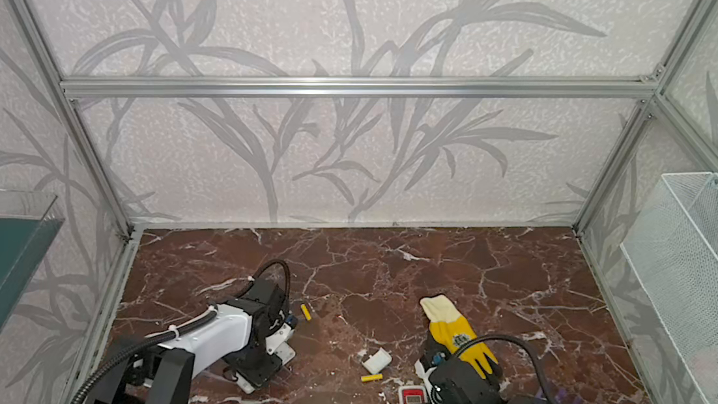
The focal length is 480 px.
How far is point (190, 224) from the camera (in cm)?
128.5
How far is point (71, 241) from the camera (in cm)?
105.9
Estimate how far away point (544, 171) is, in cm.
117.7
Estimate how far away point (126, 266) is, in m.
1.194
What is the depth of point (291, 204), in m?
1.245
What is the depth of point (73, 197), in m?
1.068
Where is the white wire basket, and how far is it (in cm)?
(716, 316), 81.8 cm
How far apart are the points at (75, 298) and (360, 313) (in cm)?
64.4
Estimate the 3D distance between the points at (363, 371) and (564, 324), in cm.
46.6
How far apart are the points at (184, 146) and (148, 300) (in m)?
0.364
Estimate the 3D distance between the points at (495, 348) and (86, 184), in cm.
99.3
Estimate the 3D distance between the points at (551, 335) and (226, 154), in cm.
83.9
